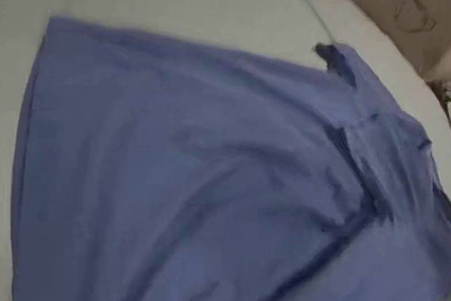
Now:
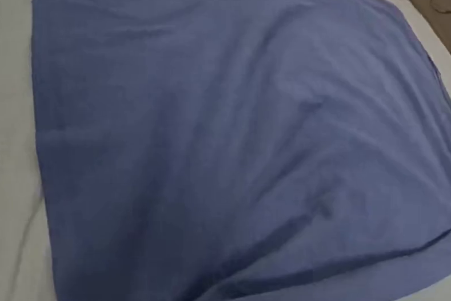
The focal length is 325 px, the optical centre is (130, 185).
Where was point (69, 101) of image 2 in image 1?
[19, 231]
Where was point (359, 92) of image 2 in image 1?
[308, 163]
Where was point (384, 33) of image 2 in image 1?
[342, 78]
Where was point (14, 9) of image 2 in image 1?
out of view
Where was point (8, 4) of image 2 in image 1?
out of view
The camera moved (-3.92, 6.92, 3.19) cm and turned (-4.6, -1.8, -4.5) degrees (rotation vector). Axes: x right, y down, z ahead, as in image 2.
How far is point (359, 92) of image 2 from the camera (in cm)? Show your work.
In image 1: (308, 163)
Lens distortion: too large to triangulate
Estimated depth: about 29.6 cm
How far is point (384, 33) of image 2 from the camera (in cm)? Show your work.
In image 1: (342, 78)
Lens distortion: too large to triangulate
Estimated depth: about 39.7 cm
